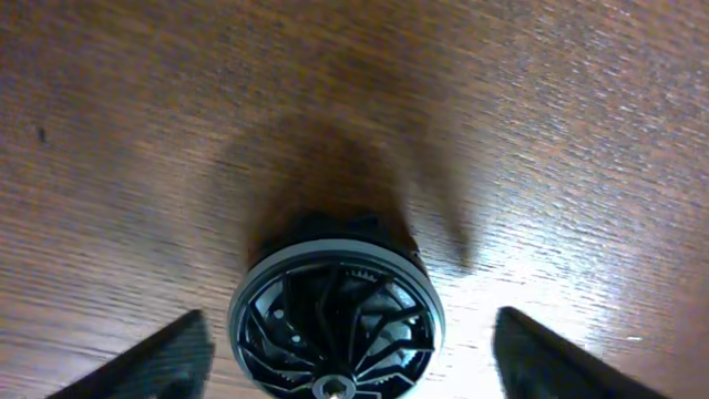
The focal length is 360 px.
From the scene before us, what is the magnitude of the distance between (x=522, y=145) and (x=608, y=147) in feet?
0.076

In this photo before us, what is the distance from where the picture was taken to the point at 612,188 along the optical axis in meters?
0.098

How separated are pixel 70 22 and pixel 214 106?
3.4 centimetres

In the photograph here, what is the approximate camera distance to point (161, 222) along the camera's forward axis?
0.333ft

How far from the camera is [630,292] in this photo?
111mm

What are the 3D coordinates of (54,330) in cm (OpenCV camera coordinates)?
(-9.8, 4.2, 11.6)

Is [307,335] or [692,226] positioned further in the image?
[692,226]

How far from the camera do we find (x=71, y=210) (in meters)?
0.100

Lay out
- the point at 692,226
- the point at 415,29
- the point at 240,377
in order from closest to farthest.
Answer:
the point at 415,29 < the point at 692,226 < the point at 240,377

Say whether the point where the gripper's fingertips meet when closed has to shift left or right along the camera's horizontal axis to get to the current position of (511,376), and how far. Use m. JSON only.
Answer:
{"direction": "right", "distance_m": 0.039}

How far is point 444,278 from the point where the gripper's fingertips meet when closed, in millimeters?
32

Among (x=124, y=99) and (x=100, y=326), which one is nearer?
(x=124, y=99)

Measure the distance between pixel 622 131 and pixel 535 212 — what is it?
29 mm

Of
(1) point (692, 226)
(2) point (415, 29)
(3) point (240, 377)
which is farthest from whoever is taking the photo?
(3) point (240, 377)

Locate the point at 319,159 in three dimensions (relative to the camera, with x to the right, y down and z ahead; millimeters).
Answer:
(-9, -11, 92)

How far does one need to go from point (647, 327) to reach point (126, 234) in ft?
0.543

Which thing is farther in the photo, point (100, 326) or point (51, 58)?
point (100, 326)

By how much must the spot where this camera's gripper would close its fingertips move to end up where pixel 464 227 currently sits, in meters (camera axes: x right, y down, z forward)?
(0.032, -0.026, 0.006)

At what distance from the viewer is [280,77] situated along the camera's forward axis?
84 mm

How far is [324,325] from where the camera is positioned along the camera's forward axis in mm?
82

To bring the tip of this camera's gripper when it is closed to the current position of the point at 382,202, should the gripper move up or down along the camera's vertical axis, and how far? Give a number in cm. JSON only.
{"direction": "up", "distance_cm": 3.3}

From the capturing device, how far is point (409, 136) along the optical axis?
0.298 feet

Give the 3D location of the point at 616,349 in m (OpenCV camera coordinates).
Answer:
(0.088, 0.050, 0.120)

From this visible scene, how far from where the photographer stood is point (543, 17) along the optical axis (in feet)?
0.266

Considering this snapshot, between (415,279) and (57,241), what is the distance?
0.103m

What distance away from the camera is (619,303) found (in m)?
0.112

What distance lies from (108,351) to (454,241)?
0.119 m
